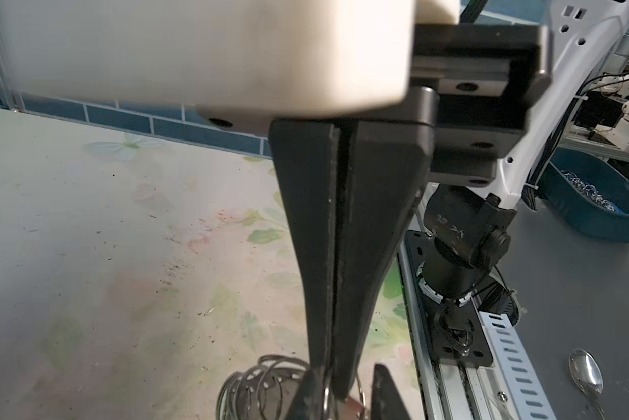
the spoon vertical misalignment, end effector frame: Down by 25.9 centimeters.
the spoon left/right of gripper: Right.
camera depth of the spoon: 37.0 centimeters.
